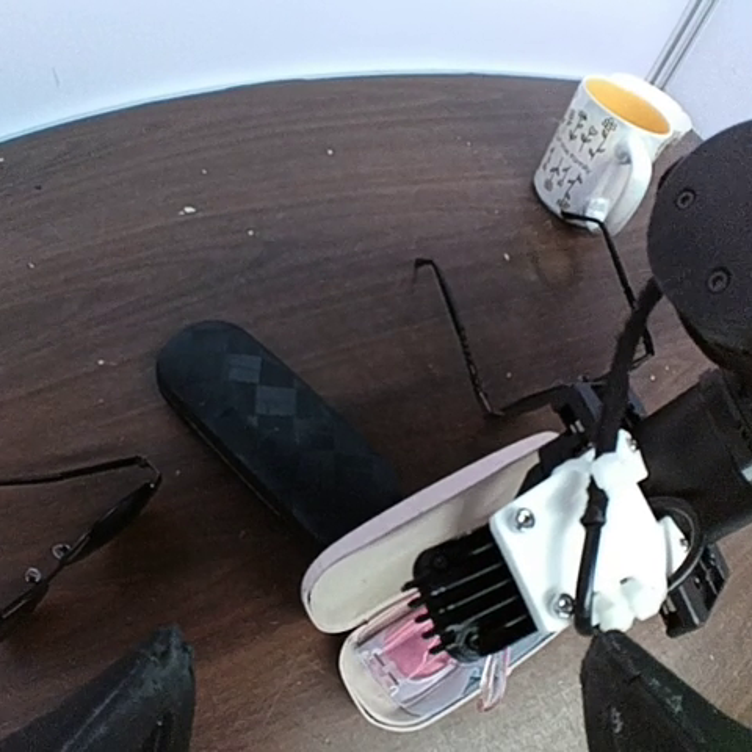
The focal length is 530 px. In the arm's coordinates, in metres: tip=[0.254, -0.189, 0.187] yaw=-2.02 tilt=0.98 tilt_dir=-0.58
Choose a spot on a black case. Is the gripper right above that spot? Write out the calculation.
Black case: pixel (295, 450)
Where the gripper would land: (318, 671)
Offset right in the image ~ -0.020 m
Offset up in the image ~ 0.106 m
Image right, in the arm's axes = (cos(yaw), sin(yaw)) = (cos(-2.02), sin(-2.02)) = (-0.434, -0.901)
Image up, in the arm's axes = (-sin(yaw), cos(yaw)) = (0.901, -0.434)
Move = offset right * image right + offset up * image up = -0.020 * (-0.434, -0.901) + 0.106 * (0.901, -0.434) = (0.104, -0.028) m
Target = tip + move = (0.254, -0.189) + (0.104, -0.028) = (0.358, -0.217) m
Length of the move = sqrt(0.104**2 + (-0.028)**2) = 0.108 m
Lined up (within 0.02 m)? 0.108 >= 0.02, so no
